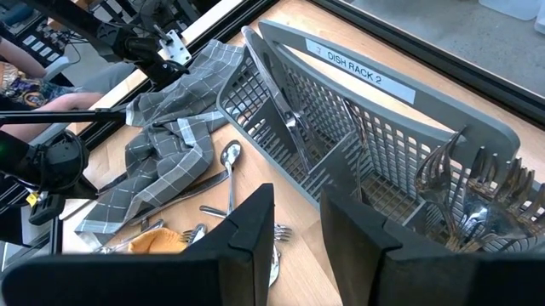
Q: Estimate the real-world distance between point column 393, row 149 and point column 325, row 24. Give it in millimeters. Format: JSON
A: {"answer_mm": 386}
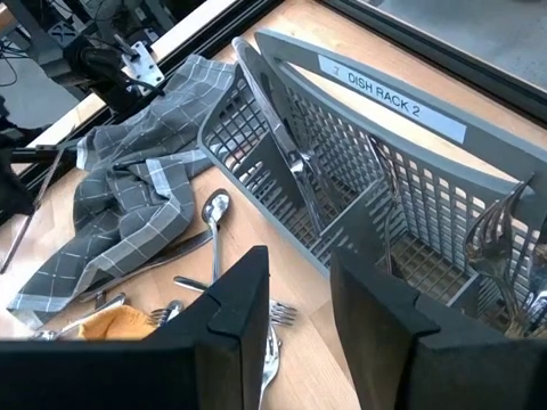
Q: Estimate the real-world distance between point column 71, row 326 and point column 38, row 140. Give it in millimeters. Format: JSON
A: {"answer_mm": 487}
